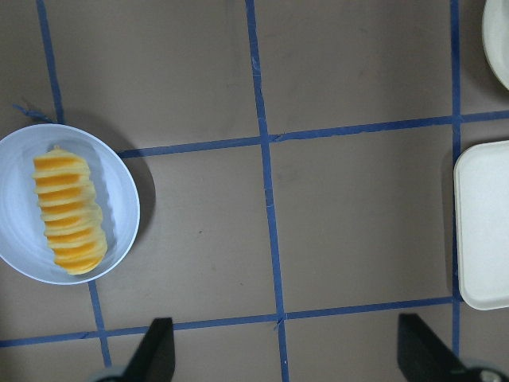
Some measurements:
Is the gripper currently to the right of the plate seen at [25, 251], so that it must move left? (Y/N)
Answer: Y
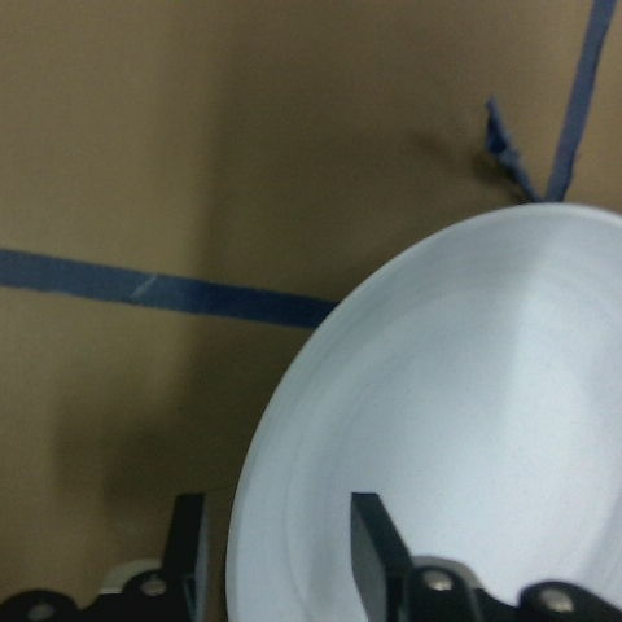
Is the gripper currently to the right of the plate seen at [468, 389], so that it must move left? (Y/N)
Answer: N
